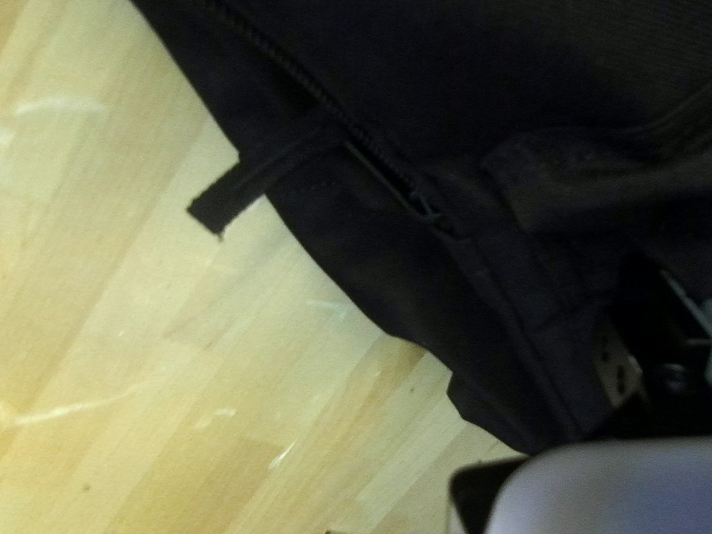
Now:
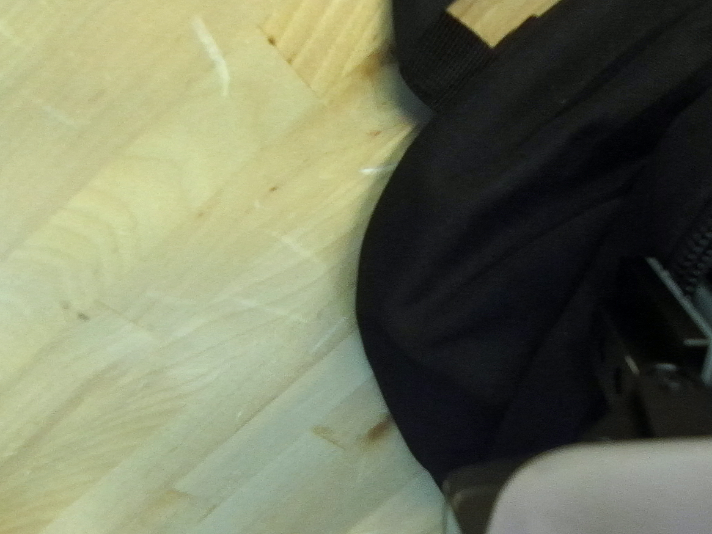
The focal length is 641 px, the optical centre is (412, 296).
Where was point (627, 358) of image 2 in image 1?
on the gripper
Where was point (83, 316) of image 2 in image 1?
out of view
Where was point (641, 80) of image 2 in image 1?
out of view
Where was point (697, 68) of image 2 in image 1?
out of view
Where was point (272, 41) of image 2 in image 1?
out of view
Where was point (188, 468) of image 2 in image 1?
out of view
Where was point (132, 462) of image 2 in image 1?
out of view
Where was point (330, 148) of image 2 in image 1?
out of view
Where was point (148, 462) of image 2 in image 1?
out of view
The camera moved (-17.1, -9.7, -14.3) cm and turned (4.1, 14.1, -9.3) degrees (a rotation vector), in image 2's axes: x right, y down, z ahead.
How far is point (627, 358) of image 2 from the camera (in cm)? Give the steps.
Same point in image 1: it moves with the camera, so can't triangulate
Depth by eye ≈ 12.8 cm
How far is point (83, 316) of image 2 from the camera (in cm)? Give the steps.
Same point in image 1: out of view, so can't triangulate
Depth by eye ≈ 20.3 cm
